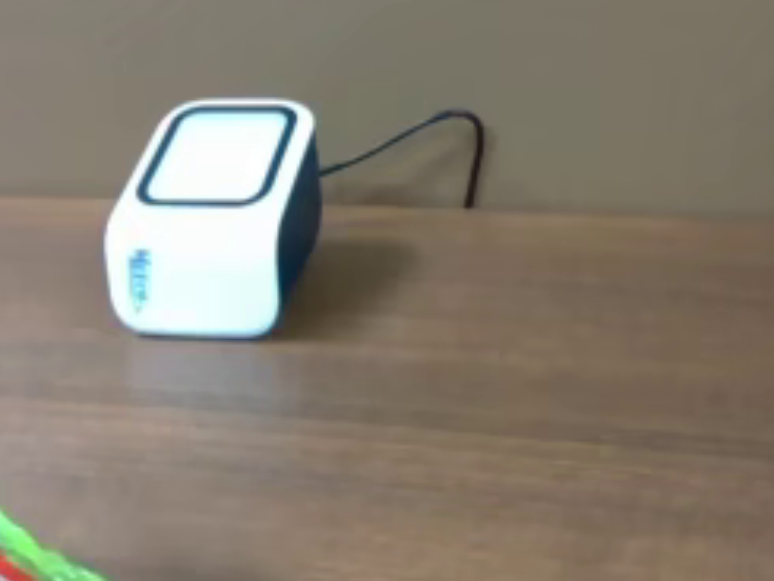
Please work out how wide the white barcode scanner is.
A) 309 millimetres B) 105 millimetres C) 180 millimetres
B)

